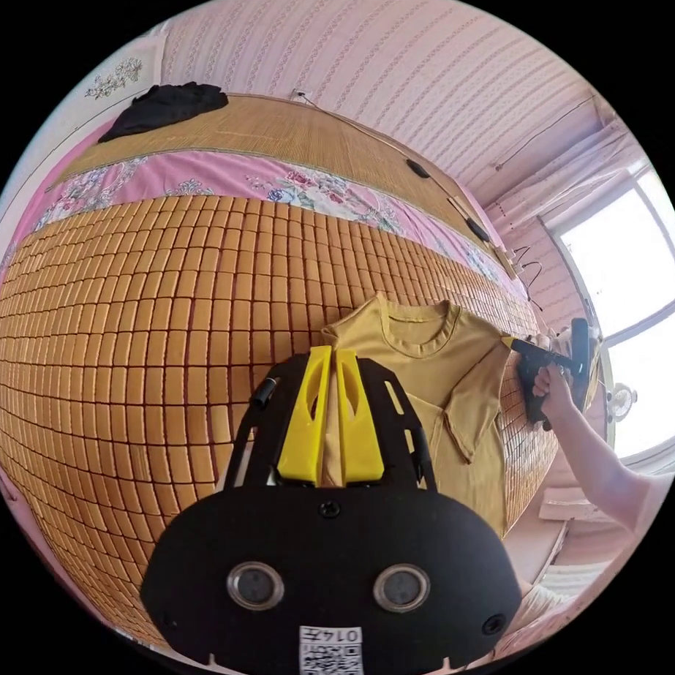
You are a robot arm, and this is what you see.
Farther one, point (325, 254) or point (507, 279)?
point (507, 279)
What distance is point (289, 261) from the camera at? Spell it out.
twenty-nine centimetres
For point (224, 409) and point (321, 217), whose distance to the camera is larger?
point (321, 217)
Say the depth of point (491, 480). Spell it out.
thirty-two centimetres
